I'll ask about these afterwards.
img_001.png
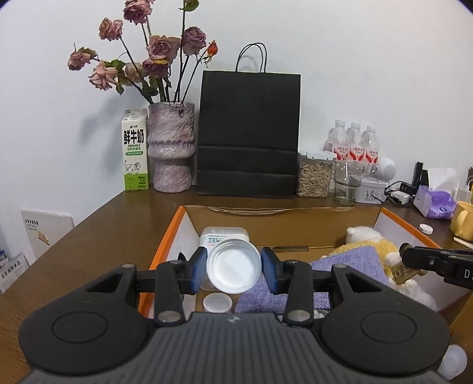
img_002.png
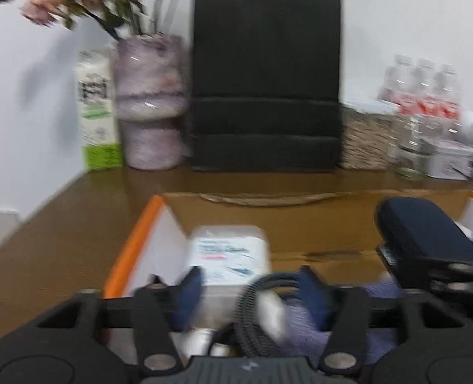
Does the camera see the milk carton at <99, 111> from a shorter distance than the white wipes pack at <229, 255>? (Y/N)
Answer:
N
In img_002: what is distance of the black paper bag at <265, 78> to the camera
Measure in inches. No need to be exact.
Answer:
19 in, roughly.
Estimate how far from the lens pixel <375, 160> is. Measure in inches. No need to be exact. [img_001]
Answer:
24 in, roughly.
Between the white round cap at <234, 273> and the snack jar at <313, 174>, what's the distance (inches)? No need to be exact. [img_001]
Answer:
~19 in
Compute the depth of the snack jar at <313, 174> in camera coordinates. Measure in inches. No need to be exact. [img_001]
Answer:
About 22 in.
